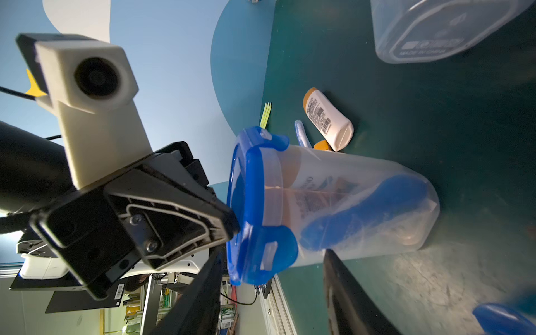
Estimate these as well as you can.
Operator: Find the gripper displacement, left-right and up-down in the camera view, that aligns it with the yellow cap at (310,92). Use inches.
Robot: 2.5 inches right and 1.5 inches up in the gripper's frame.
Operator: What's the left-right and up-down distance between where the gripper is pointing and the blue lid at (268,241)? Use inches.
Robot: You'd go 0.0 inches left and 0.4 inches up.
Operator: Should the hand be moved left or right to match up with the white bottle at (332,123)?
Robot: It's right for the white bottle at (332,123).
